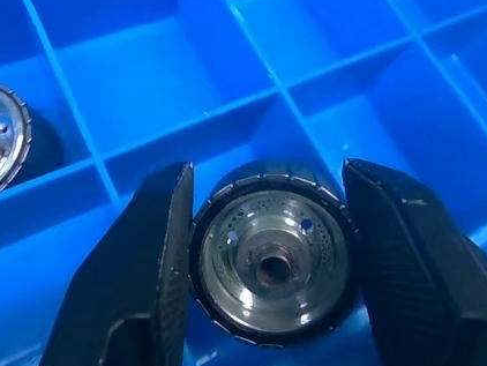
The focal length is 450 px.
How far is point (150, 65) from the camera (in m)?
0.16
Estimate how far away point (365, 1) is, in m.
0.15
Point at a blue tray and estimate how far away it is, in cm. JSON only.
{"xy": [316, 12], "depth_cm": 17.3}
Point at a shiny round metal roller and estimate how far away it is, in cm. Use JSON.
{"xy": [270, 258], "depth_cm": 8.6}
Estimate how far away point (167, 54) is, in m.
0.16
